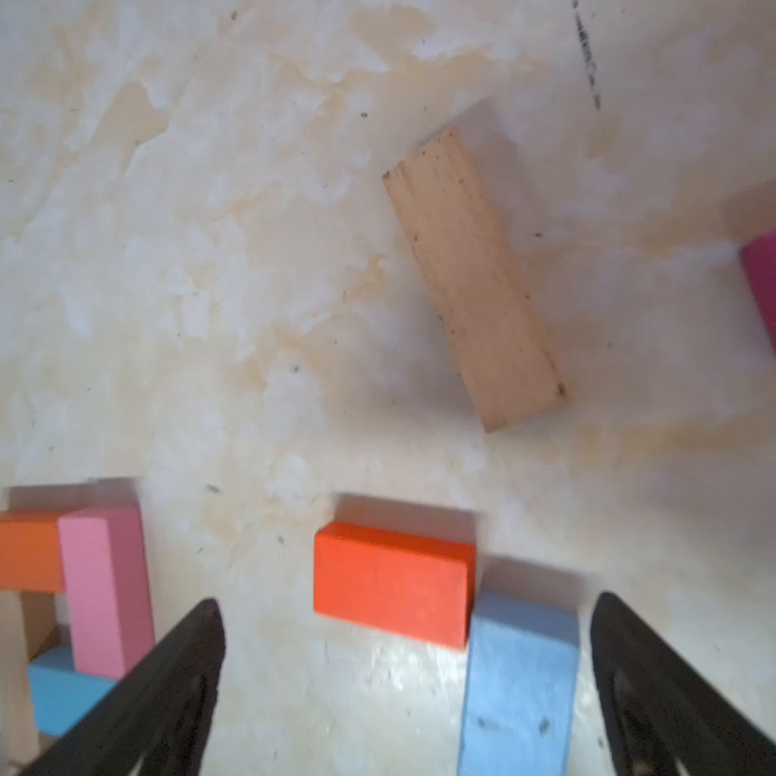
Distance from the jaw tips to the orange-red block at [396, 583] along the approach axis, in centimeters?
2.8 centimeters

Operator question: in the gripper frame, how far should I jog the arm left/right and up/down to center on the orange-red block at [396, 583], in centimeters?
0.1 centimeters left, 2.0 centimeters down

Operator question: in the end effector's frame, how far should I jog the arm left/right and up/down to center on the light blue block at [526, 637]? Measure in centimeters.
3.3 centimeters right, 2.0 centimeters down

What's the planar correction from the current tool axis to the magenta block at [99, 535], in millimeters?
117 millimeters left, 38 millimeters down

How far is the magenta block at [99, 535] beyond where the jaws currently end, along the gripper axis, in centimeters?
6.3 centimeters

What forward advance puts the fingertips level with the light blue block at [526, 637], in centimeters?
1.3 centimeters

